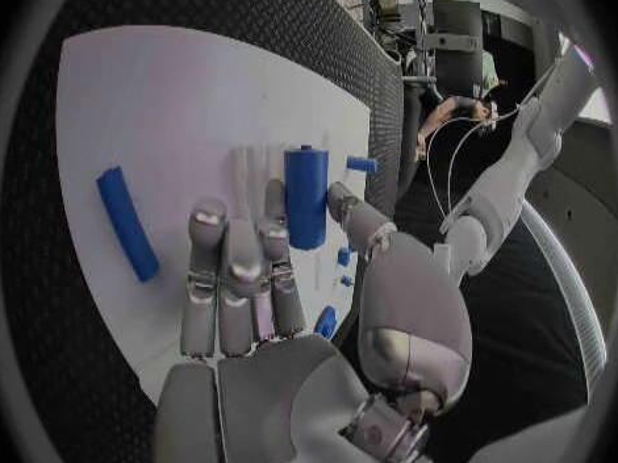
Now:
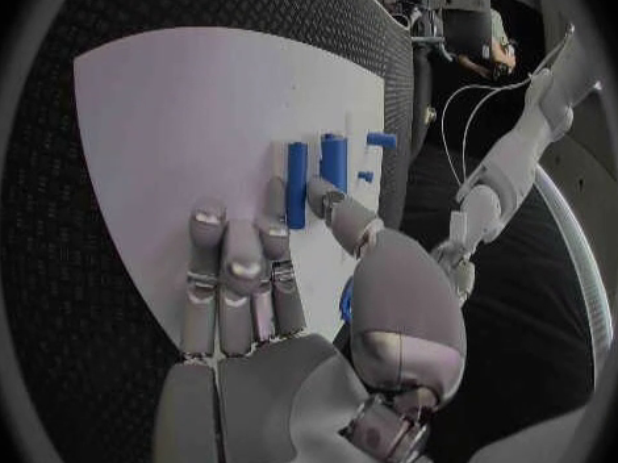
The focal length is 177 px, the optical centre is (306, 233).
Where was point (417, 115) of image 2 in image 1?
[407, 153]
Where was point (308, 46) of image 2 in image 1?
[290, 62]
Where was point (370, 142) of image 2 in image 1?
[350, 166]
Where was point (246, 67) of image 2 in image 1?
[225, 71]
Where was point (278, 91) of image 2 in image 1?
[254, 98]
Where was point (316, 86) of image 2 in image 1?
[295, 100]
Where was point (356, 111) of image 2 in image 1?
[339, 133]
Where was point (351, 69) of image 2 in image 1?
[335, 91]
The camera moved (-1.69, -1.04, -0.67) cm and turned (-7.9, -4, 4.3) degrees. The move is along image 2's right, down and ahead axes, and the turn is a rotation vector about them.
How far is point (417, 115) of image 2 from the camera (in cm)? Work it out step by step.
Match in image 1: (407, 153)
Lens distortion: too large to triangulate
Estimated depth ≈ 107.1 cm
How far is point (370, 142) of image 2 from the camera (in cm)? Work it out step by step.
Match in image 1: (350, 166)
Lens distortion: too large to triangulate
Estimated depth ≈ 22.7 cm
